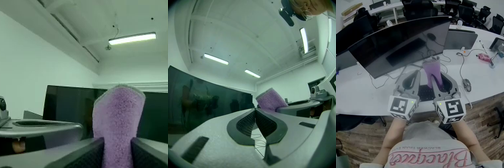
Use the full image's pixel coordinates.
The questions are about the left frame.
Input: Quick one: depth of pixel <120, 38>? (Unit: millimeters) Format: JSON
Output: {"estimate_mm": 2388}
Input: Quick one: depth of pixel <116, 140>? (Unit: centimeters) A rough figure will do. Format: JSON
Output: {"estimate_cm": 9}
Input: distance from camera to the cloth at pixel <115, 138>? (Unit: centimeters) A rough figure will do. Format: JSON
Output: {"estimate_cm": 9}
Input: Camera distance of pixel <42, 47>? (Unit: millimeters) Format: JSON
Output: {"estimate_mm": 2640}
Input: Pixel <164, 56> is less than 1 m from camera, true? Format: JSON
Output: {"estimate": false}
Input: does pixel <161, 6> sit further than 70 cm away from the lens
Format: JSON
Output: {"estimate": true}
